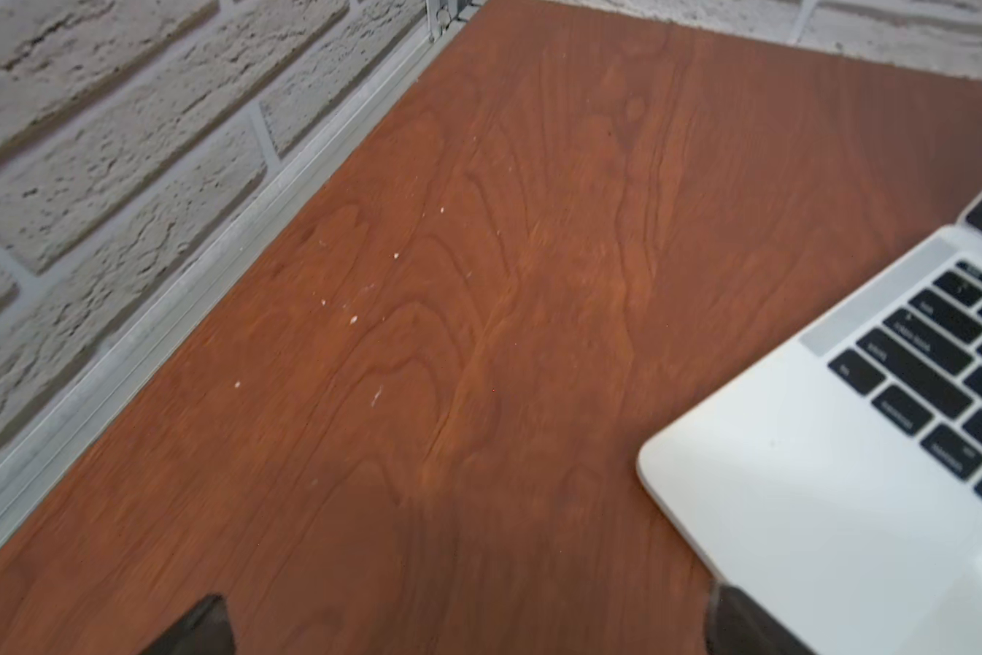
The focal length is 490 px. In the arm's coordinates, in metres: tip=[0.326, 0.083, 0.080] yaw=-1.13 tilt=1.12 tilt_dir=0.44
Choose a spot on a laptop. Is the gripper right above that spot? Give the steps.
Laptop: at (886, 507)
Spot straight below the gripper: (478, 651)
Gap right in the picture ≈ 0.142 m
Gap up in the picture ≈ 0.038 m
Picture right, in the arm's axes = (cos(yaw), sin(yaw)) = (cos(-1.13), sin(-1.13)) = (0.427, -0.904)
Picture up, in the arm's axes = (-sin(yaw), cos(yaw)) = (0.904, 0.427)
Move = gap right * picture right + gap up * picture up = 0.142 * (0.427, -0.904) + 0.038 * (0.904, 0.427) = (0.095, -0.112) m
New position = tip + move = (0.326, 0.083) + (0.095, -0.112) = (0.421, -0.029) m
Length of the move = sqrt(0.095^2 + (-0.112)^2) = 0.147 m
Lined up (within 0.02 m)? 0.147 >= 0.02, so no
